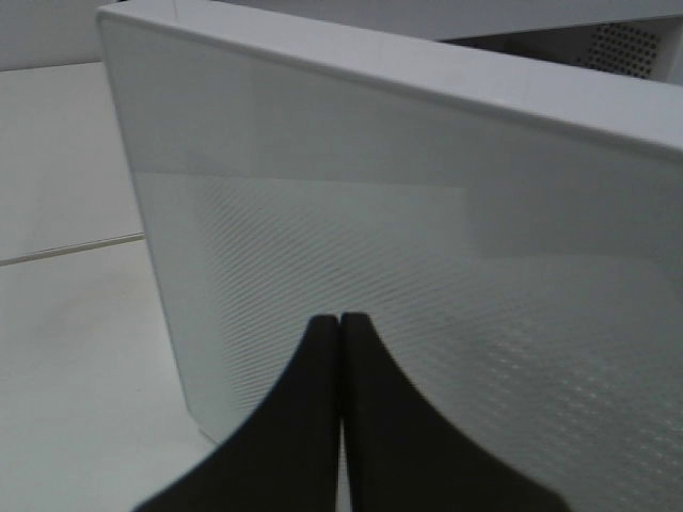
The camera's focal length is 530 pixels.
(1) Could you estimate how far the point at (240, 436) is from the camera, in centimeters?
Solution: 7.3 cm
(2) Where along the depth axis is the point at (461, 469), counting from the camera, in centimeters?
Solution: 6.4 cm
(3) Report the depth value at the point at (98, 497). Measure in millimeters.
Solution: 310 mm
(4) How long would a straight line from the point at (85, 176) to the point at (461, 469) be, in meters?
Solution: 0.694 m
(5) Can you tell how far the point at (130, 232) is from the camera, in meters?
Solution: 0.555 m
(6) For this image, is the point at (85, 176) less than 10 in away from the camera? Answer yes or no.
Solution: no
